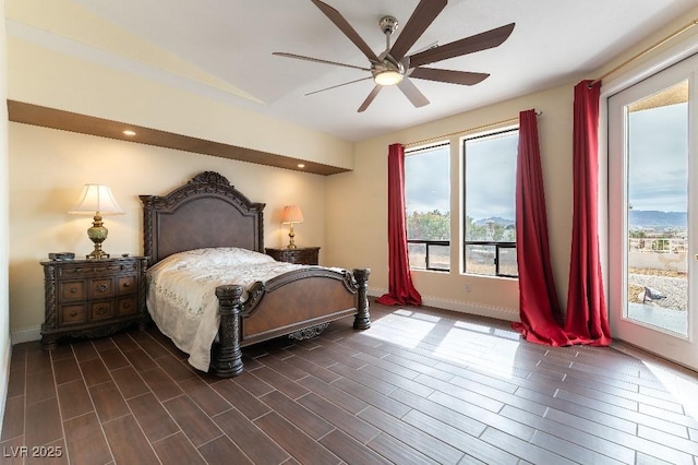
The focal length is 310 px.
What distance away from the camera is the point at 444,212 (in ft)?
15.1

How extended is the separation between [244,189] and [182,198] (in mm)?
979

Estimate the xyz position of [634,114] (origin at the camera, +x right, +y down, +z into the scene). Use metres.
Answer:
(2.75, -1.14, 2.98)

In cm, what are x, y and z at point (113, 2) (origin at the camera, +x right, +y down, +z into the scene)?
(-189, -185, 249)

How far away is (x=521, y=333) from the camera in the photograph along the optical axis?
3.32 metres

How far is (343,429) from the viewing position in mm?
1749

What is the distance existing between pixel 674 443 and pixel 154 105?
15.9ft

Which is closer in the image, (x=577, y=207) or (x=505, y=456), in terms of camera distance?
(x=505, y=456)

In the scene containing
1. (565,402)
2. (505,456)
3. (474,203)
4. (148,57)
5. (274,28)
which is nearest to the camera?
(505,456)

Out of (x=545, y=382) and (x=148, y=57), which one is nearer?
(x=545, y=382)

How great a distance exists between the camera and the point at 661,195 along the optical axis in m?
2.74

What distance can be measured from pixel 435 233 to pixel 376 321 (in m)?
1.72

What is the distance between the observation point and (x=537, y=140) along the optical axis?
139 inches

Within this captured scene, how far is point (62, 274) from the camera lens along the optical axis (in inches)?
117

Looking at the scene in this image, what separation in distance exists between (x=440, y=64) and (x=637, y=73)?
66.6 inches

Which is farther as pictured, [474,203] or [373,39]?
[474,203]

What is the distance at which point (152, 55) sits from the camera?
10.2ft

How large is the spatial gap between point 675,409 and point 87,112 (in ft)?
16.9

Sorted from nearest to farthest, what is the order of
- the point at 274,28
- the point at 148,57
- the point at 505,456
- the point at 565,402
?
the point at 505,456, the point at 565,402, the point at 274,28, the point at 148,57

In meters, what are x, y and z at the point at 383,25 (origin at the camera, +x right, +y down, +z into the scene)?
(0.26, -1.57, 2.36)

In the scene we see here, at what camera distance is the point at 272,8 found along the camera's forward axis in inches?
90.8

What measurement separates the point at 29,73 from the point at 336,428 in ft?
12.4

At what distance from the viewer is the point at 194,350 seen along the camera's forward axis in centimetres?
249
